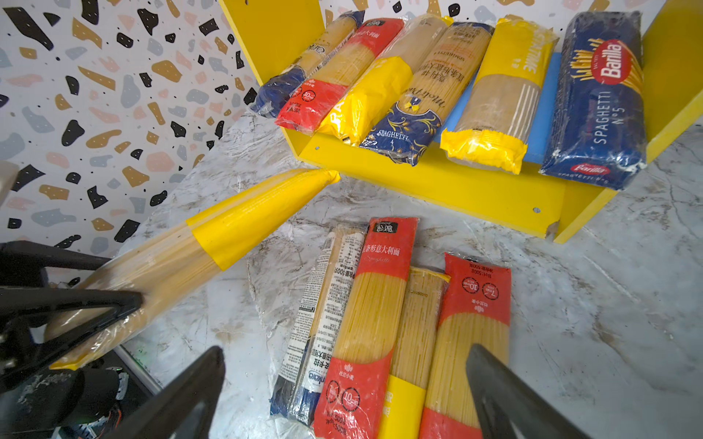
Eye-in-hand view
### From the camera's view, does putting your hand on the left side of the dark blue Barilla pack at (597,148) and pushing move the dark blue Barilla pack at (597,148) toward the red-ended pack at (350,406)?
No.

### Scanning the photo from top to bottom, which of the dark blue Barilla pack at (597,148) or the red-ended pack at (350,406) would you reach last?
The red-ended pack.

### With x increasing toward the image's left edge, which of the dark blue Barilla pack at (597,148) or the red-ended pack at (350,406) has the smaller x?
The dark blue Barilla pack.

